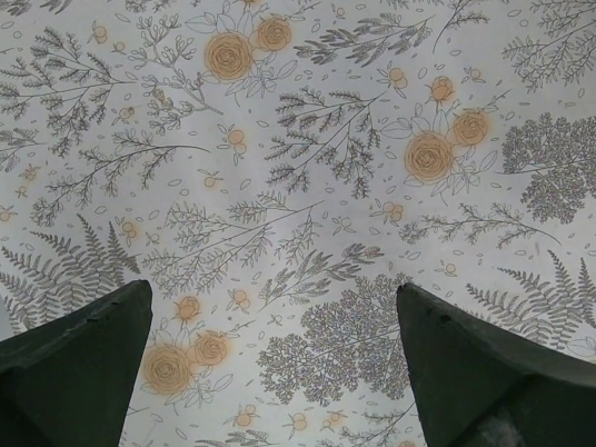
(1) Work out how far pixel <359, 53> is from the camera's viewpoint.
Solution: 35.5 cm
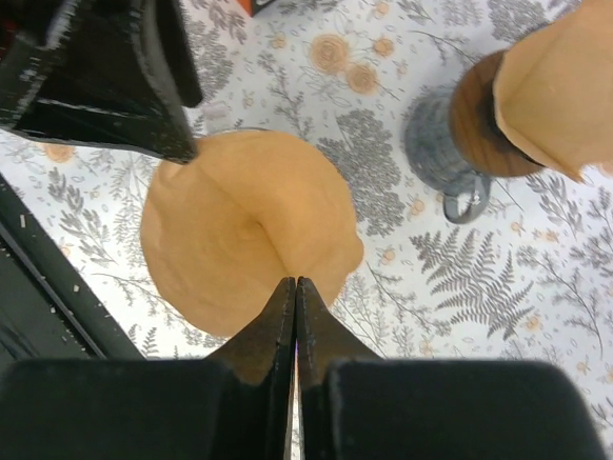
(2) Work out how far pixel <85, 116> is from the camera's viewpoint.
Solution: 16.4 cm
